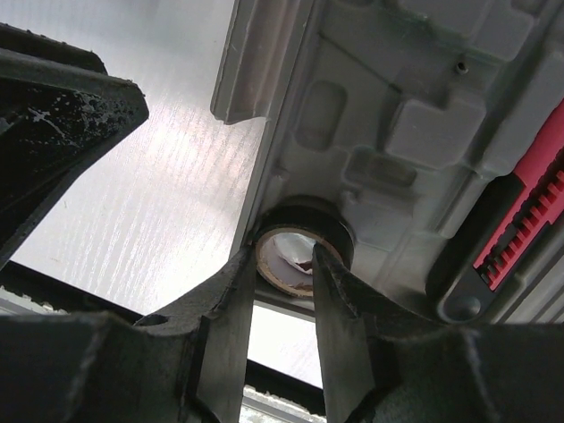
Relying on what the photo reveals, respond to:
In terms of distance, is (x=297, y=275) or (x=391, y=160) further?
(x=297, y=275)

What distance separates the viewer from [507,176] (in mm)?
125

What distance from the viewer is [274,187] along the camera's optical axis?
13.5 centimetres

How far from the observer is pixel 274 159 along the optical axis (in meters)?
0.13

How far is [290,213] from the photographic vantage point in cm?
13.8

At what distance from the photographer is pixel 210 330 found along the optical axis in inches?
2.57

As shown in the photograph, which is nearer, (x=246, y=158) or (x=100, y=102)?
(x=100, y=102)

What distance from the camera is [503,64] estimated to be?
4.32 inches

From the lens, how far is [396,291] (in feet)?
0.54

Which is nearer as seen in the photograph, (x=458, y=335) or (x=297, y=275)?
(x=458, y=335)

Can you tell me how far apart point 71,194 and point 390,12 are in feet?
0.52

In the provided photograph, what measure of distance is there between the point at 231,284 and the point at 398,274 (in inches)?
3.70

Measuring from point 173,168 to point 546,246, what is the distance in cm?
15.4

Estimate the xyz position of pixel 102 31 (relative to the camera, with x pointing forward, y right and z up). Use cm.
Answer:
(13.1, -6.8, 6.8)

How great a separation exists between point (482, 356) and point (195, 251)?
6.18 inches

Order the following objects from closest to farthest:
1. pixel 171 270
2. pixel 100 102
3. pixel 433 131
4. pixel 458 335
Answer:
pixel 458 335 < pixel 100 102 < pixel 433 131 < pixel 171 270

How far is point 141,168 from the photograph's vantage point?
0.514ft

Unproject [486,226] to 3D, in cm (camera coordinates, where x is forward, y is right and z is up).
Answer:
(13.2, 7.9, -0.6)

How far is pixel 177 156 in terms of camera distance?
5.98 inches

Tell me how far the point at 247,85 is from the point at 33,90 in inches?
2.05

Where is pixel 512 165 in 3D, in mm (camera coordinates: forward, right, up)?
(121, 82, 16)

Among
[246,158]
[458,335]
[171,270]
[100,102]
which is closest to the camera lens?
[458,335]
